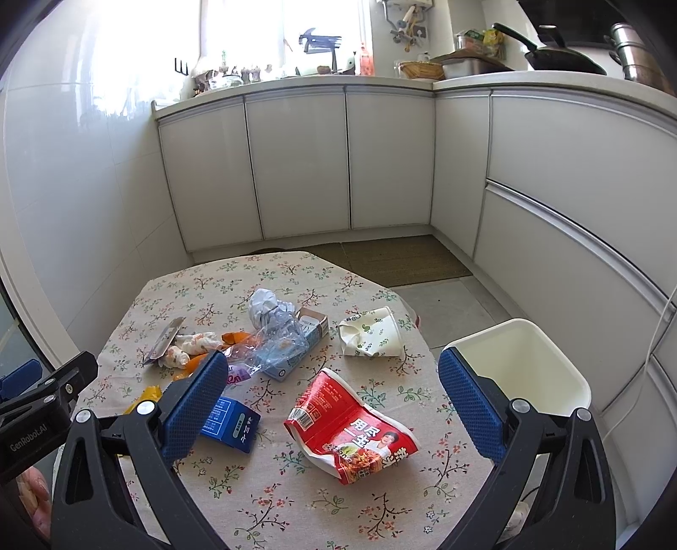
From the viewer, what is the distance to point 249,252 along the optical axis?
1.203m

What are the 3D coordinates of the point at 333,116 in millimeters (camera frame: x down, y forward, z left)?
(-654, 898, 2)

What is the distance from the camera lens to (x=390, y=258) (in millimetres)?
1115

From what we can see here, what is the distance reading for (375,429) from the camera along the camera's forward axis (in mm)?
239

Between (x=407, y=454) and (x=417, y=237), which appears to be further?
(x=417, y=237)

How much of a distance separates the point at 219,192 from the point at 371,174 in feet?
2.165

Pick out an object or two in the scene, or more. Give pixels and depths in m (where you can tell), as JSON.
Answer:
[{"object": "flattened red noodle cup", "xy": [355, 432], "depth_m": 0.240}, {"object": "small milk carton", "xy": [312, 338], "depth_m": 0.369}, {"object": "white bin", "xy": [545, 372], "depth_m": 0.329}, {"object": "crushed paper cup", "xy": [372, 332], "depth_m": 0.365}, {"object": "floral cloth", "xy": [296, 511]}]

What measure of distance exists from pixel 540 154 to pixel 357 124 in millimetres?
716

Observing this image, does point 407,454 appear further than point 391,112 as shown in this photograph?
No

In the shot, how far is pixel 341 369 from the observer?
348 mm

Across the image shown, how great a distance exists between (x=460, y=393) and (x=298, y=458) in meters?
0.236

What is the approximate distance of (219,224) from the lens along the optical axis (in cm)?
108.0

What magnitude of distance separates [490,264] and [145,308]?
1.034 meters

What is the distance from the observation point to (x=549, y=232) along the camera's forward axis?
1.641 ft

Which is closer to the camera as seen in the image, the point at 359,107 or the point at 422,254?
the point at 359,107

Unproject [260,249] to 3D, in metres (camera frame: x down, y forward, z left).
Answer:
(-0.145, 1.202, 0.345)

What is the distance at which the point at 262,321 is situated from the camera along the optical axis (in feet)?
1.242

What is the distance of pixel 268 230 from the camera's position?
3.735 feet
